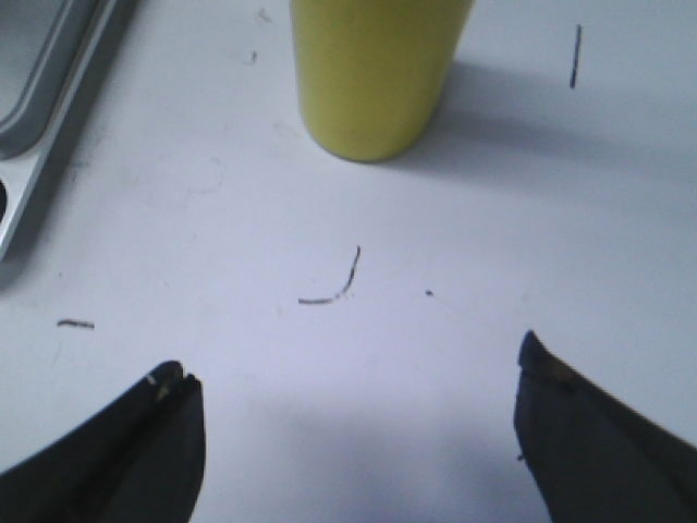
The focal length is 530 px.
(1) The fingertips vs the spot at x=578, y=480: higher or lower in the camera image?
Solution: In the camera image, the fingertips appear higher than the spot at x=578, y=480.
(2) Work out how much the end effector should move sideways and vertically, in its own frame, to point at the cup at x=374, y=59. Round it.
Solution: Right by 1 centimeter, up by 7 centimeters.
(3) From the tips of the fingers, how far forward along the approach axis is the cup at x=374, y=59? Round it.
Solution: Approx. 9 centimeters.
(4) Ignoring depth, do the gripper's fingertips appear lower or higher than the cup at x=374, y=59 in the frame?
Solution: The gripper's fingertips are lower in the frame.
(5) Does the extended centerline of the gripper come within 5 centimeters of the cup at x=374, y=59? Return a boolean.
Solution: False
